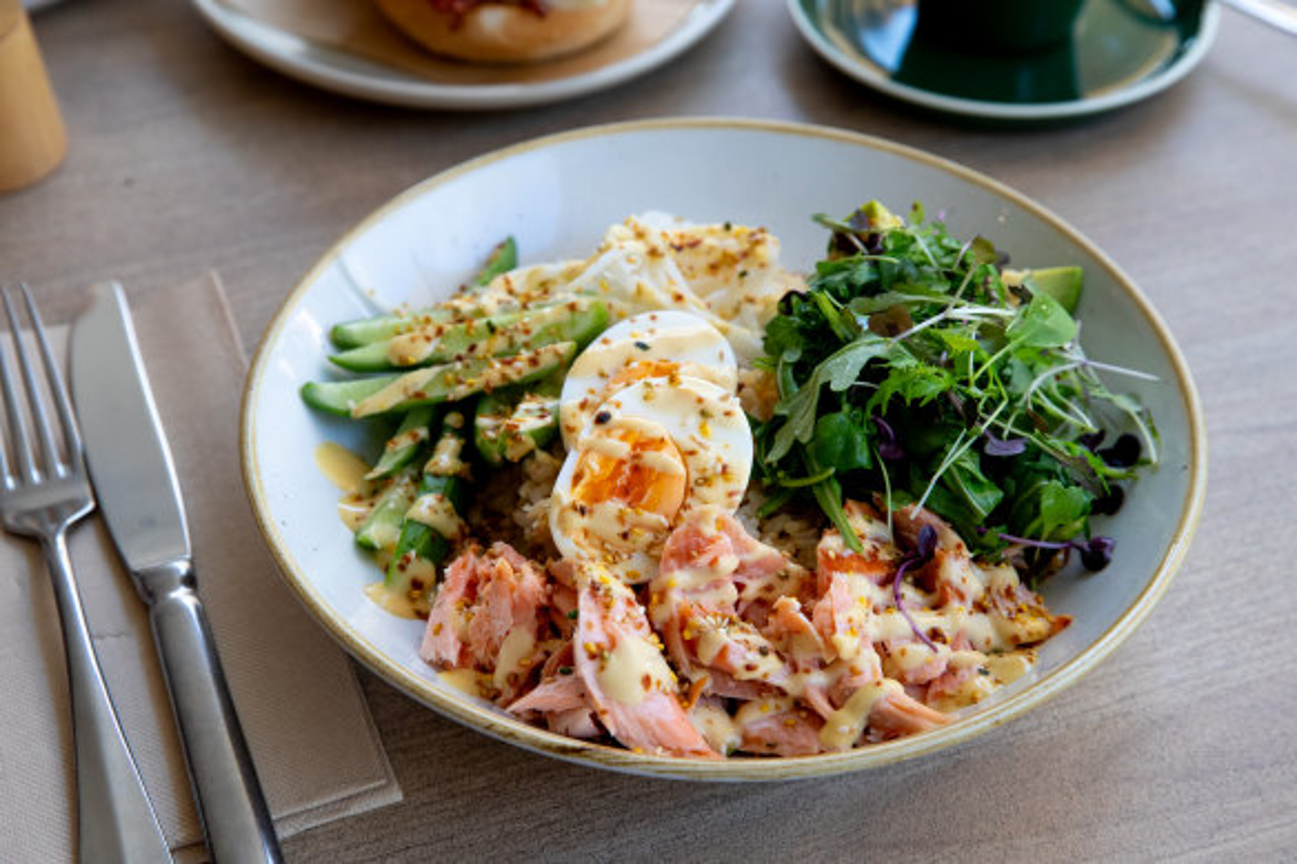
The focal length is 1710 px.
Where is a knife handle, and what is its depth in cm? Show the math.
Location: (207, 722)
Edge pixels: (163, 565), (249, 860)
Size in pixels = √((249 − 163)² + (860 − 565)²) = 307 px
Real size ≈ 7.3 cm
Depth = focal length × real size ÷ size in pixels = 1710 × 7.3 ÷ 307 = 40.7 cm
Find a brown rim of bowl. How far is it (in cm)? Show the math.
Location: (734, 765)
Edge pixels: (254, 505), (1200, 511)
Size in pixels = √((1200 − 254)² + (511 − 505)²) = 946 px
Real size ≈ 21.0 cm
Depth = focal length × real size ÷ size in pixels = 1710 × 21.0 ÷ 946 = 38.0 cm
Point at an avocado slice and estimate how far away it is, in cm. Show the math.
Location: (483, 336)
Edge pixels: (334, 363), (607, 314)
Size in pixels = √((607 − 334)² + (363 − 314)²) = 277 px
Real size ≈ 7.7 cm
Depth = focal length × real size ÷ size in pixels = 1710 × 7.7 ÷ 277 = 47.5 cm
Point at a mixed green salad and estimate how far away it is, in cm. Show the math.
Location: (944, 394)
Edge pixels: (780, 305), (1118, 487)
Size in pixels = √((1118 − 780)² + (487 − 305)²) = 384 px
Real size ≈ 9.9 cm
Depth = focal length × real size ÷ size in pixels = 1710 × 9.9 ÷ 384 = 44.1 cm
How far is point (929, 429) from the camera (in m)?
0.44
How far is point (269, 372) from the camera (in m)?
0.46
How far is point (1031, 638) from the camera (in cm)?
41.5
